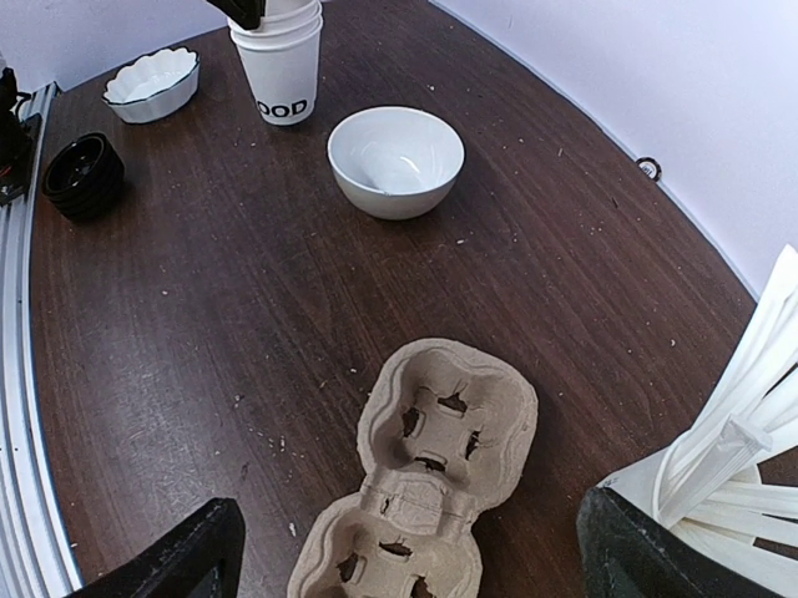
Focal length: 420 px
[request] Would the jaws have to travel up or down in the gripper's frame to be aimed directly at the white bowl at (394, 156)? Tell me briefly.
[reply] Go up.
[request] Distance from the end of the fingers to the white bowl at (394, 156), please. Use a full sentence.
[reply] The separation between the fingertips and the white bowl at (394, 156) measures 35.7 cm.
